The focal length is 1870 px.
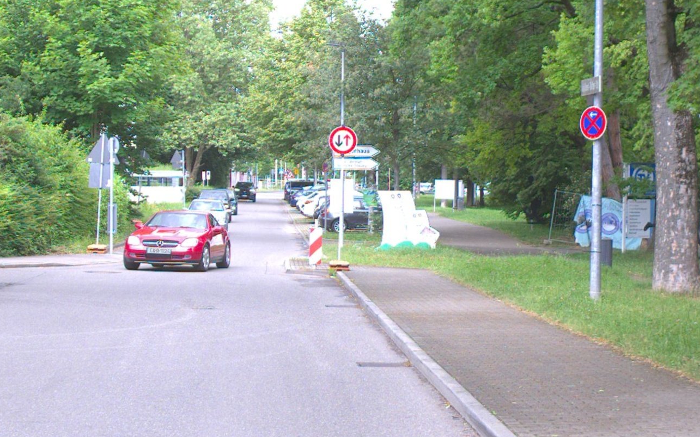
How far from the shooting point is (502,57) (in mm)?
59626

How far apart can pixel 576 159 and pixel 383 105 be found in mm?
22110

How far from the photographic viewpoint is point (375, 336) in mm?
21537

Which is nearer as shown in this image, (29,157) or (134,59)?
(29,157)

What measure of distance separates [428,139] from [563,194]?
74.7 ft

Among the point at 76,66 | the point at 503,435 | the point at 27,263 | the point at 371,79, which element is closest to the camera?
the point at 503,435

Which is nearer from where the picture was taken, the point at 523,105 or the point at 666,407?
the point at 666,407

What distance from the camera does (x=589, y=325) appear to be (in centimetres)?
2079

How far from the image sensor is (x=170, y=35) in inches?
2480

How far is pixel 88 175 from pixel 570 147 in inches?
1310

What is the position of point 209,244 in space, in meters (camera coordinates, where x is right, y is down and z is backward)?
(-2.94, 0.55, -39.10)

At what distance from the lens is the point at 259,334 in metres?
21.7

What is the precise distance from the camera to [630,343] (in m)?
18.3

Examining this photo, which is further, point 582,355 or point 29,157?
point 29,157

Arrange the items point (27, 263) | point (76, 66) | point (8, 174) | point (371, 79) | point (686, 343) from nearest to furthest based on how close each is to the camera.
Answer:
point (686, 343)
point (27, 263)
point (8, 174)
point (371, 79)
point (76, 66)

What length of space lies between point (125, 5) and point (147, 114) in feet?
11.8

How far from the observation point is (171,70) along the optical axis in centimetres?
6119

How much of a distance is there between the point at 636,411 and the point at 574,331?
7.88m

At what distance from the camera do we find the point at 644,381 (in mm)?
15157

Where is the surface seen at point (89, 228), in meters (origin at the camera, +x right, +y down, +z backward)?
(-6.73, 0.27, -48.03)

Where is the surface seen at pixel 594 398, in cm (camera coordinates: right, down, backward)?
(181, 133, -1387)

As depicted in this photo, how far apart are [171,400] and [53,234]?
2999cm

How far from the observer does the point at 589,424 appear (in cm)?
1228
